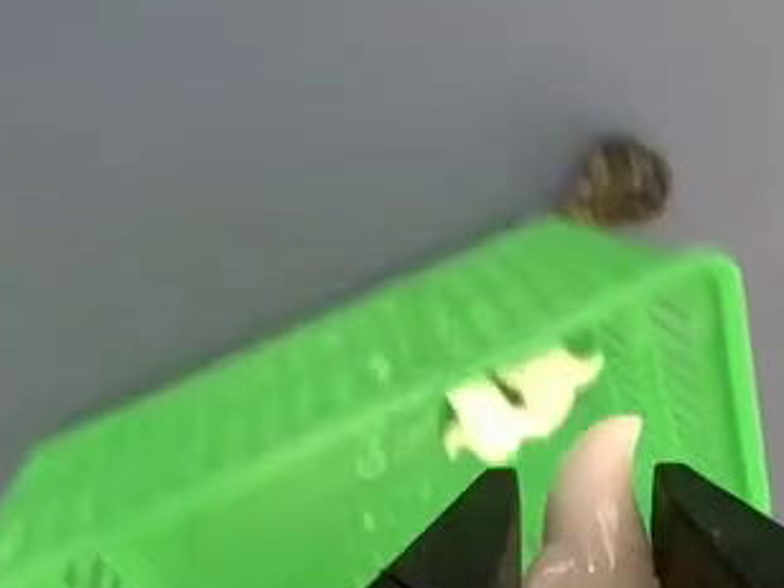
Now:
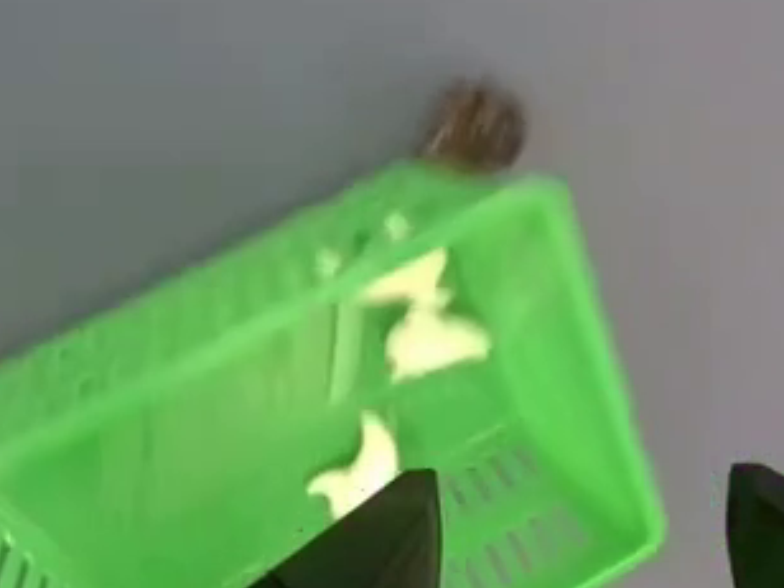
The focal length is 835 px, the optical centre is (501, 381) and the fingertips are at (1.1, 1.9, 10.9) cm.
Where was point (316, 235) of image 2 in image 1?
[472, 290]
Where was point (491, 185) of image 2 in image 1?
[654, 249]
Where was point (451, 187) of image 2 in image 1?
[606, 246]
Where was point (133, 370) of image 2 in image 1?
[287, 427]
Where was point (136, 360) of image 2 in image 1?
[287, 415]
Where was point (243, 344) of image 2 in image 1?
[404, 401]
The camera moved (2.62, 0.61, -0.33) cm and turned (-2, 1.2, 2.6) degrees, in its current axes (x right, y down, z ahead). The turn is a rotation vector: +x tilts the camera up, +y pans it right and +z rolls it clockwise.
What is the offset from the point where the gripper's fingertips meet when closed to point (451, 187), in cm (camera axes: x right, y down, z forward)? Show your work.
Match in image 1: (606, 246)
Lens distortion: small
With the camera's turn undone = (606, 246) rotated by (2, -1.2, -2.6) degrees = (582, 212)
Disparity in x = 582 - 451 = 131 px
Pixels from centre = 582 - 501 = 81 px
Depth = (focal length * move right - pixels from centre * move ahead) / disparity = (835 * 2.62 - 81 * (-0.33)) / 131 = (2187.7 - (-26.73)) / 131 = 2214.43 / 131 = 16.9 cm
Right of the camera = (x - centre x) * depth / focal length = (451 - 501) * 16.9 / 835 = -1.0 cm
Down from the camera = (y - centre y) * depth / focal length = (187 - 381) * 16.9 / 835 = -3.9 cm
Offset = (right, down, depth) - fingertips = (-1.0, -3.9, 16.9) - (1.1, 1.9, 10.9) = (-2.1, -5.8, 6.0) cm
Between the fingers? no
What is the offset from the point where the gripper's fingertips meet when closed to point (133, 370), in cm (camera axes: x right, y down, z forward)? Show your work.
Match in image 1: (287, 427)
Lens distortion: small
With the camera's turn undone = (287, 427) rotated by (2, -1.2, -2.6) degrees = (270, 408)
Disparity in x = 270 - 133 = 137 px
Pixels from centre = 270 - 501 = -231 px
Depth = (focal length * move right - pixels from centre * move ahead) / disparity = (835 * 2.62 - (-231) * (-0.33)) / 137 = (2187.7 - 76.23) / 137 = 2111.47 / 137 = 15.4 cm
Right of the camera = (x - centre x) * depth / focal length = (133 - 501) * 15.4 / 835 = -6.8 cm
Down from the camera = (y - centre y) * depth / focal length = (370 - 381) * 15.4 / 835 = -0.2 cm
Offset = (right, down, depth) - fingertips = (-6.8, -0.2, 15.4) - (1.1, 1.9, 10.9) = (-7.9, -2.1, 4.5) cm
Between the fingers? no
